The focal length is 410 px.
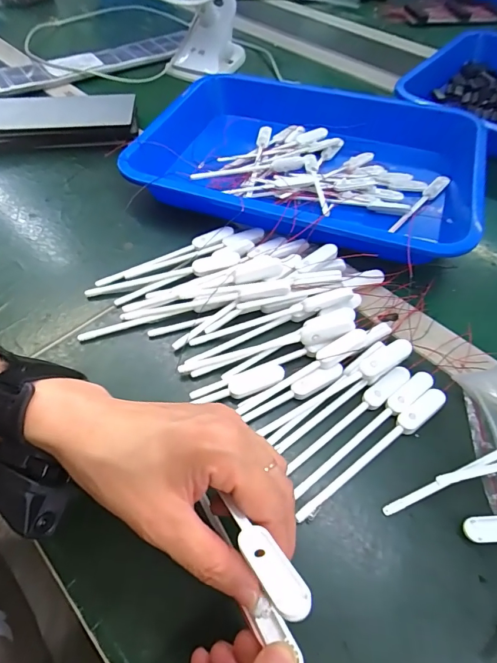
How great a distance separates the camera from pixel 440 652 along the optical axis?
229 millimetres

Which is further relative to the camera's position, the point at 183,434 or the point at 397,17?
the point at 397,17

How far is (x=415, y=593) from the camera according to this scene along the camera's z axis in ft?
0.811

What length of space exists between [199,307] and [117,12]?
0.818 metres

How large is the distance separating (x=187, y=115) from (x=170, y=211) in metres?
0.188

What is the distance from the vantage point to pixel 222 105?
1.831 ft

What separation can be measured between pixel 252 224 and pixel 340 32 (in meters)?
0.597

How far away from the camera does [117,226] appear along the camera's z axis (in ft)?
1.427

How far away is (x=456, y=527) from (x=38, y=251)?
0.428m

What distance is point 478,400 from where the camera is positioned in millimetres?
305

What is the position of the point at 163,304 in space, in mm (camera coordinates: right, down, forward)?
(-75, -24, 359)

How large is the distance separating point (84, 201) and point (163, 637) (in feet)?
1.340

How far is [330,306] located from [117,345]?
0.608ft

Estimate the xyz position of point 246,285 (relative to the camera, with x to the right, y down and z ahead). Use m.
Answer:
(-0.002, -0.040, 0.354)

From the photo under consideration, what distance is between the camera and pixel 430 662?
22.7cm

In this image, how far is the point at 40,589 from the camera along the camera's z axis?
1.195 feet

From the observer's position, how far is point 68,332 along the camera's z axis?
352 mm

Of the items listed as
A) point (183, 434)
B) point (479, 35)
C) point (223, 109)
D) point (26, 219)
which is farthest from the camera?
point (479, 35)

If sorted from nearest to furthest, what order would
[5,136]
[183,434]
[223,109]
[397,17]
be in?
1. [183,434]
2. [5,136]
3. [223,109]
4. [397,17]

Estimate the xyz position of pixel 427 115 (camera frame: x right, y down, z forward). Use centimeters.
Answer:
(21.9, -26.4, 49.7)

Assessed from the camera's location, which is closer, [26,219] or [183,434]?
[183,434]

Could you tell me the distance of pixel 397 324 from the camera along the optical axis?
1.175ft

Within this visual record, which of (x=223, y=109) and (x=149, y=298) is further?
(x=223, y=109)
